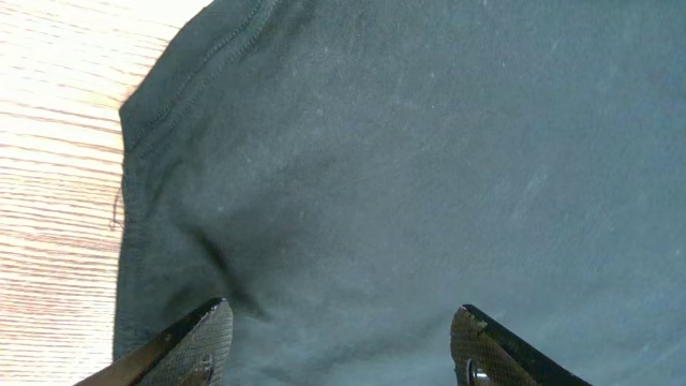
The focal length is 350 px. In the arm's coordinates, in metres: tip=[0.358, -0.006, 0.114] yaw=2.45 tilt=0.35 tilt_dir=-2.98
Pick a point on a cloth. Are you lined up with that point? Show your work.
Cloth: pixel (405, 159)
Where the gripper would land: (295, 210)
Offset right in the image ≈ 0.070 m
Offset up in the image ≈ 0.031 m
Image right, in the arm's axes = (cos(yaw), sin(yaw)) = (cos(2.45), sin(2.45)) = (-0.770, 0.638)
Image up, in the arm's axes = (-sin(yaw), cos(yaw)) = (-0.638, -0.770)
Move = offset right × image right + offset up × image up = 0.070 × (-0.770, 0.638) + 0.031 × (-0.638, -0.770) = (-0.074, 0.021) m
Target = tip + move = (0.358, -0.006) + (-0.074, 0.021) = (0.284, 0.015) m
Distance to move = √((-0.074)² + 0.021²) = 0.077 m
Lined up (within 0.02 m)? 0.077 ≥ 0.02, so no
